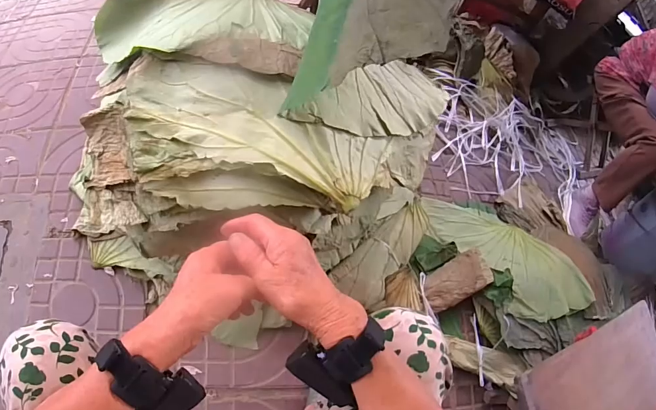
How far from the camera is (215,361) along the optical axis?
0.673m

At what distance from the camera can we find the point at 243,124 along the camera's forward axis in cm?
51.3

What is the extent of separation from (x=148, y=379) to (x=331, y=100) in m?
0.460

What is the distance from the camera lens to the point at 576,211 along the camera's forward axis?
122.2 cm

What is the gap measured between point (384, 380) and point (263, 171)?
291 mm

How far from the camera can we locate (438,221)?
40.23 inches

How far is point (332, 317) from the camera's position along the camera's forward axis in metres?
0.323

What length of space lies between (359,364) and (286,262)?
10.3 cm

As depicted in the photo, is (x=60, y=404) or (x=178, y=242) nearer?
(x=60, y=404)

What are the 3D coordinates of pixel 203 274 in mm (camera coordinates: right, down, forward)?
(-100, 54, 314)

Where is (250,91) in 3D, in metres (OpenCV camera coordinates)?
(-0.099, -0.158, 0.539)

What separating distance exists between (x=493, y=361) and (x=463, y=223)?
14.79 inches

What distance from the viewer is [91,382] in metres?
0.238

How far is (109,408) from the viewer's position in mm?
236

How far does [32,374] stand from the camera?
0.805ft

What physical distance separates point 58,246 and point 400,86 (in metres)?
0.730

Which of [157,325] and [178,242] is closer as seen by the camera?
[157,325]

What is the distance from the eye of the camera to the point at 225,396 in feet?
2.138

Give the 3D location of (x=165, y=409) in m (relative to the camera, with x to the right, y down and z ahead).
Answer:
(-0.132, 0.167, 0.287)

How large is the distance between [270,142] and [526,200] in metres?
0.981
